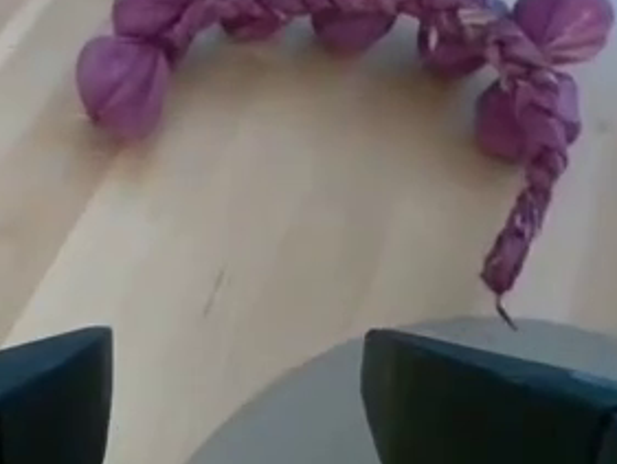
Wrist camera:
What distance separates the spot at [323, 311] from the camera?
33.9cm
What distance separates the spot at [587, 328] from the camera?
36.9cm
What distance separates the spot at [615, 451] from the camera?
6.8cm
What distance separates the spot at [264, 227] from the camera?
35.2cm
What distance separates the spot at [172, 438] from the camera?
29.4cm
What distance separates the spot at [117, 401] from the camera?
29.5cm
